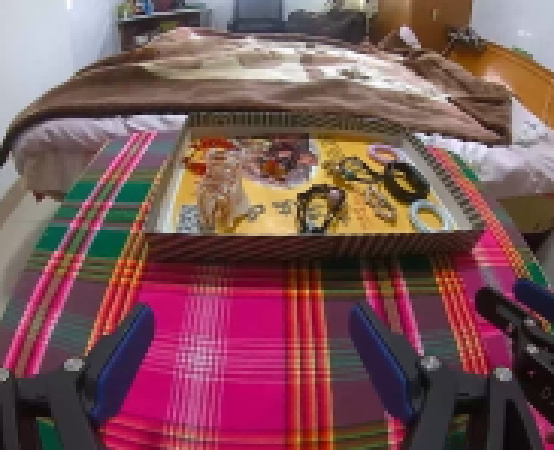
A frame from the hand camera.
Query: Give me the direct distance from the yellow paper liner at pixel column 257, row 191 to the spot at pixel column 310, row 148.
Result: 12.1 cm.
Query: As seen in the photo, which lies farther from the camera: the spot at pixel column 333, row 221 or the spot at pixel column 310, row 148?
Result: The spot at pixel column 310, row 148.
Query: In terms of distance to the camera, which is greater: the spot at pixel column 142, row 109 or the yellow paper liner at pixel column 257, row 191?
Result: The spot at pixel column 142, row 109.
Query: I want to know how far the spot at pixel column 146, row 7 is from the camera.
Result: 164.8 cm.
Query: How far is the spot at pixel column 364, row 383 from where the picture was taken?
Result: 16.3 cm.
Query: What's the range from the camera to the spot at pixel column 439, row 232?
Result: 22.6 cm.
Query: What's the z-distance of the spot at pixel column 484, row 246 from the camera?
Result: 26.9 cm.
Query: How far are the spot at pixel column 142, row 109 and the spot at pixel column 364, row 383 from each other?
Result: 60.8 cm.
